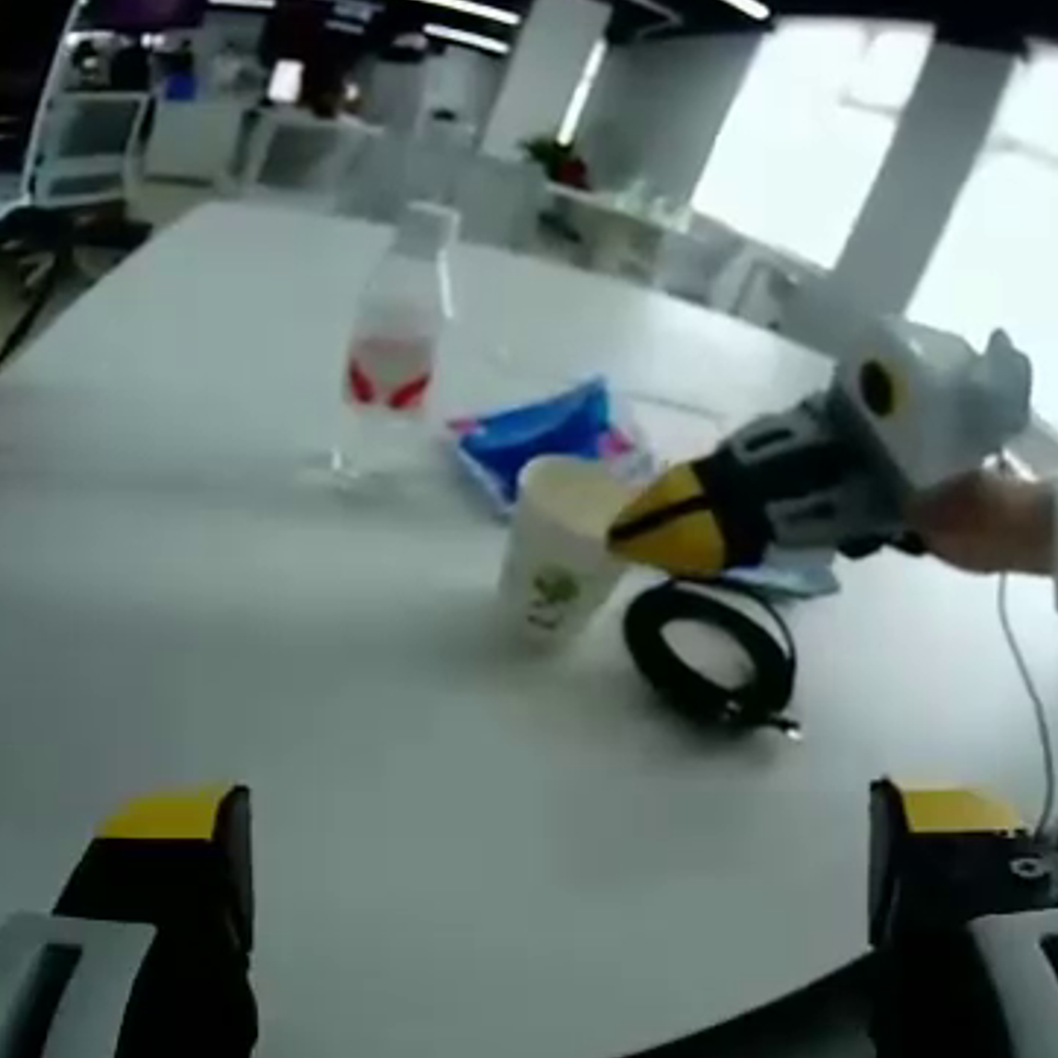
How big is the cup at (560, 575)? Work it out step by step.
Real span ≈ 9.6 cm
Endpoints: (548, 644), (582, 462)
Span in pixels = √((582 - 548)² + (644 - 462)²) = 185 px
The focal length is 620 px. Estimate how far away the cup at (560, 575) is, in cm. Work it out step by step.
Depth = focal length · real span / span in pixels = 620 · 9.6 / 185 = 32.2 cm
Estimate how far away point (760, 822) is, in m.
0.271
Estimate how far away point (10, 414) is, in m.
0.314
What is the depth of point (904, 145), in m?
2.434
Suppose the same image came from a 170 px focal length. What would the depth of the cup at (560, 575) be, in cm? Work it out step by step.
Depth = focal length · real span / span in pixels = 170 · 9.6 / 185 = 8.8 cm
